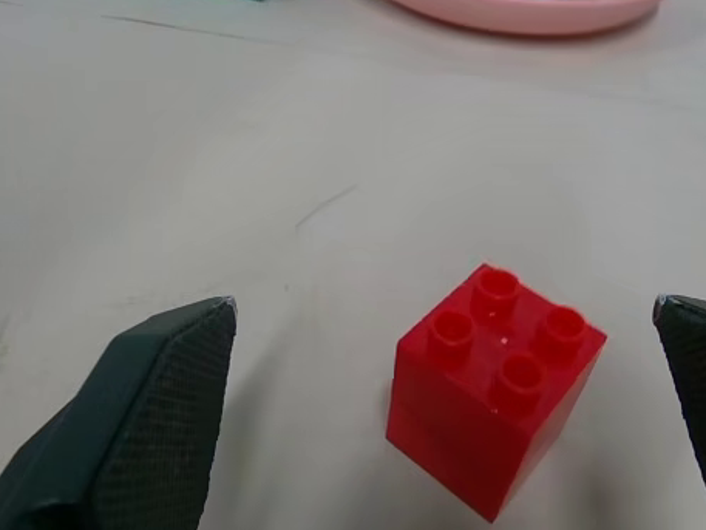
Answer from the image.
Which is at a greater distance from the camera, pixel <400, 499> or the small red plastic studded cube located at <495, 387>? Pixel <400, 499>.
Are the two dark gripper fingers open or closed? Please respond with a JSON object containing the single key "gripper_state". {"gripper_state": "open"}
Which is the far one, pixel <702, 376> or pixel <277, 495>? Pixel <277, 495>.
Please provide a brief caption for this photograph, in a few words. Red toy brick on a pale surface
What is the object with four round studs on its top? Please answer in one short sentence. It is a plastic toy building block.
